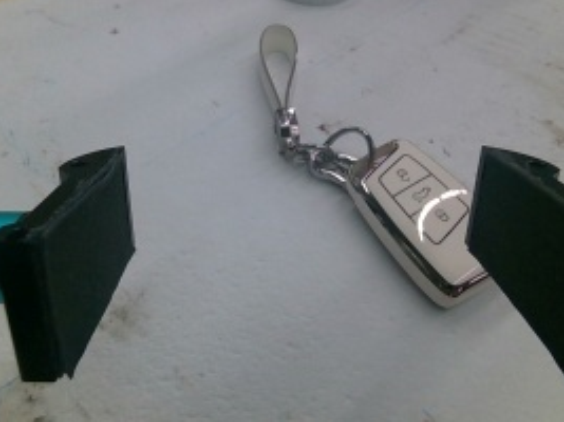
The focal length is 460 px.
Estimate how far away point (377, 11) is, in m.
0.308
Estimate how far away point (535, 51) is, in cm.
27.5
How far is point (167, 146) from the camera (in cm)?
21.1
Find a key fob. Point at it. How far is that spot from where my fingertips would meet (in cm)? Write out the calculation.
Where the fingertips would meet: pixel (301, 194), depth ≈ 11.2 cm
Key fob: pixel (410, 199), depth ≈ 17.0 cm
Ahead = object depth - fingertip depth = 17.0 - 11.2 = 5.8 cm
Right of the fingertips ≈ 4.6 cm
Down from the fingertips ≈ 0.5 cm
Distance = sqrt(ahead^2 + right^2 + down^2) = sqrt(5.8^2 + 4.6^2 + 0.5^2) = 7.4 cm
